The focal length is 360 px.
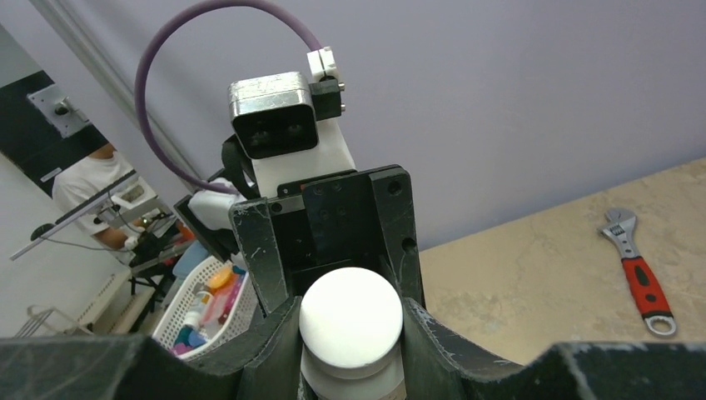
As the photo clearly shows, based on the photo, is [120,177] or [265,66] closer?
[265,66]

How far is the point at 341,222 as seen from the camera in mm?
212

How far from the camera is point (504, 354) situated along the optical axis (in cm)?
55.3

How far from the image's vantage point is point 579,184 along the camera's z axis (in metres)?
0.73

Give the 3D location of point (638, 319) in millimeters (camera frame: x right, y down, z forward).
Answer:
(396, 162, 505)

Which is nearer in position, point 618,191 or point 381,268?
point 381,268

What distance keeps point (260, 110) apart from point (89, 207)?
108.8cm

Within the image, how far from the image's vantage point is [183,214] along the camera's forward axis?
50.4 cm

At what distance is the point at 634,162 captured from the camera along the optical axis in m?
0.70

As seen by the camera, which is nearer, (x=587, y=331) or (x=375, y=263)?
(x=375, y=263)

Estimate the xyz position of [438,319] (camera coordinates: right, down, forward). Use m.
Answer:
(0.144, 0.209, 0.656)

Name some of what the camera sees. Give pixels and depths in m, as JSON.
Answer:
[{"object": "red-handled wrench", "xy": [641, 279], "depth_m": 0.531}, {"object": "white cap", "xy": [351, 317], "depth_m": 0.133}]

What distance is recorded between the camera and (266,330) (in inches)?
3.73

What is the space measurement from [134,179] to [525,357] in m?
1.09

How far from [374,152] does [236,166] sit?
18.03 inches

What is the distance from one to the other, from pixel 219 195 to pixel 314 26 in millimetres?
326

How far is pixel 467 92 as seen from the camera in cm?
64.4

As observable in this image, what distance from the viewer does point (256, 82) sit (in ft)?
0.60
